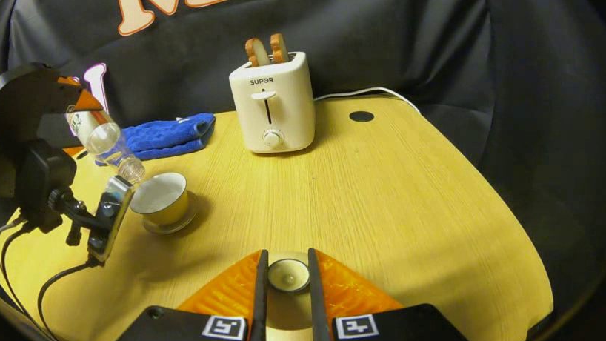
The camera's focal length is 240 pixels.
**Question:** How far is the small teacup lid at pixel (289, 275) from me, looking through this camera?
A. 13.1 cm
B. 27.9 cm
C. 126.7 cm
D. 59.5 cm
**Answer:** A.

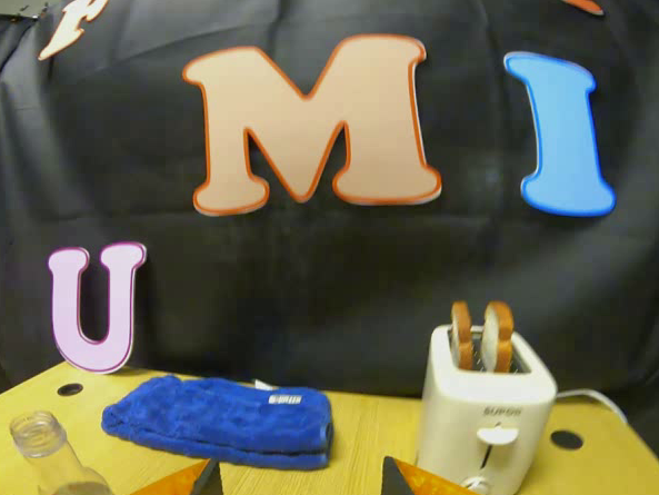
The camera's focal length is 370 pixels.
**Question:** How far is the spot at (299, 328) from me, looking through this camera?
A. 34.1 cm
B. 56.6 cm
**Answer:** B.

